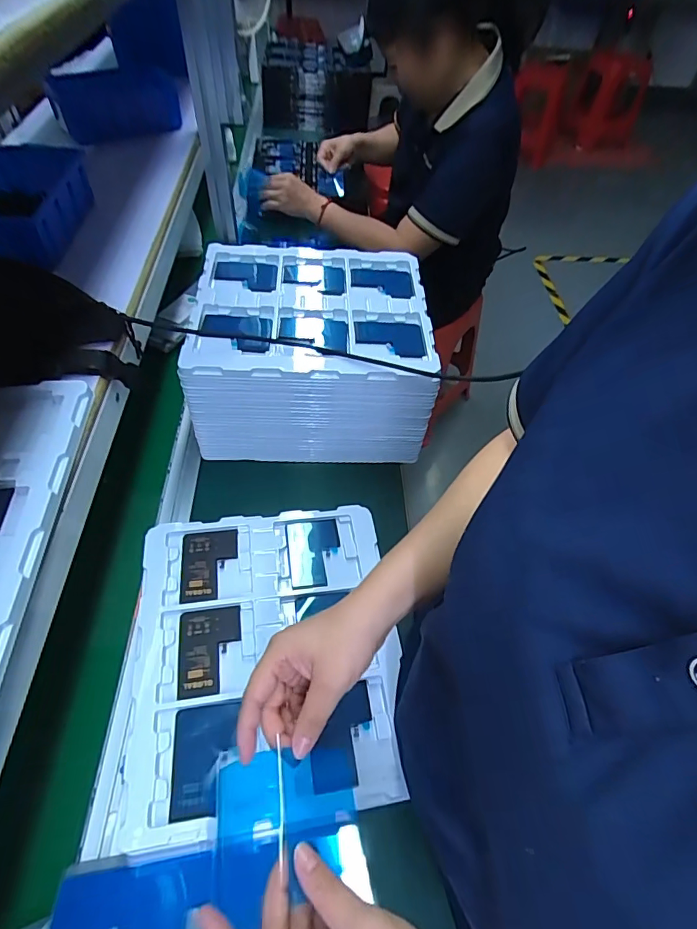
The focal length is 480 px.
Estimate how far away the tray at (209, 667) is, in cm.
52.6
